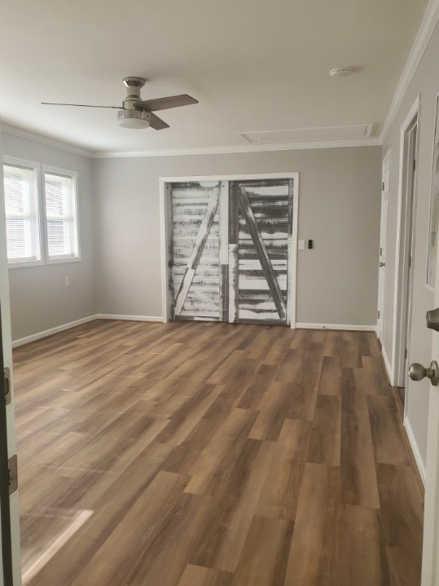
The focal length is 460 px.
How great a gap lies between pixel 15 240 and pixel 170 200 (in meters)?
2.26

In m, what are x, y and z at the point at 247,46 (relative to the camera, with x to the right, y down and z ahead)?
(0.17, -1.55, 2.90)

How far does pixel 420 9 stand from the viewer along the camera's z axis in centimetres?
244

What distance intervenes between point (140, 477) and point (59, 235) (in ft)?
14.4

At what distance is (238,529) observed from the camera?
2.05 meters

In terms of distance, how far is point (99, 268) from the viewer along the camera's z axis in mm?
6940

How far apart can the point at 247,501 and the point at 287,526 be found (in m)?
0.26

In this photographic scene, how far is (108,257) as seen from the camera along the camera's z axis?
6890 mm

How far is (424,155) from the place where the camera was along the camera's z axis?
2.65 metres

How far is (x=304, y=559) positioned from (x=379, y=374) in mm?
2672

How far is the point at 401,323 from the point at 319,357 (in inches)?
48.5

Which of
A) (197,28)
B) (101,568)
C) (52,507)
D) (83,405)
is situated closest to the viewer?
(101,568)

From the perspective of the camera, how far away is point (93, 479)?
248cm

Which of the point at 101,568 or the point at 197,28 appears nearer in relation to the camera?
the point at 101,568

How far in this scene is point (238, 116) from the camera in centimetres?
460

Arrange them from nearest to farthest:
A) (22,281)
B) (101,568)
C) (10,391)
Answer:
(10,391)
(101,568)
(22,281)

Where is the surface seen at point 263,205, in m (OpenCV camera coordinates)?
(0.60, -1.18, 6.26)

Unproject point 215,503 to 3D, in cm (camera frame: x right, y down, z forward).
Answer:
(-2, 103, 225)

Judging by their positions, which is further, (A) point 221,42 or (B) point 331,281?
(B) point 331,281

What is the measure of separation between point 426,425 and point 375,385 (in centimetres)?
157

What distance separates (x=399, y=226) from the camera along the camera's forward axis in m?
3.74

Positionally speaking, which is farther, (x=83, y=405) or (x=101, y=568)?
(x=83, y=405)

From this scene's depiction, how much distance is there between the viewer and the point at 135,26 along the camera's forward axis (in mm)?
2618
